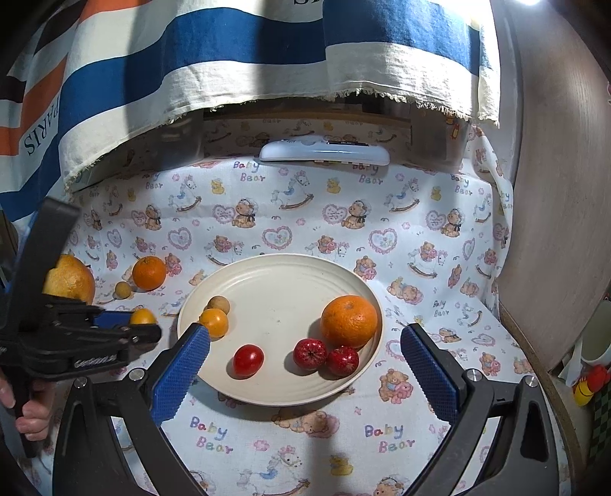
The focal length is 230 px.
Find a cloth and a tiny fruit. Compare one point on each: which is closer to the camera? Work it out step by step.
Cloth: at (367, 440), depth: about 12.8 cm
Tiny fruit: at (308, 353), depth: about 17.4 cm
Comparison: 12.8 < 17.4
Closer: cloth
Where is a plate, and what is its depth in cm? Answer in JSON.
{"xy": [278, 295], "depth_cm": 25.8}
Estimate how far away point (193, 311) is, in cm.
21.6
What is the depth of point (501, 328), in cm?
22.3
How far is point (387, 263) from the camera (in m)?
0.288
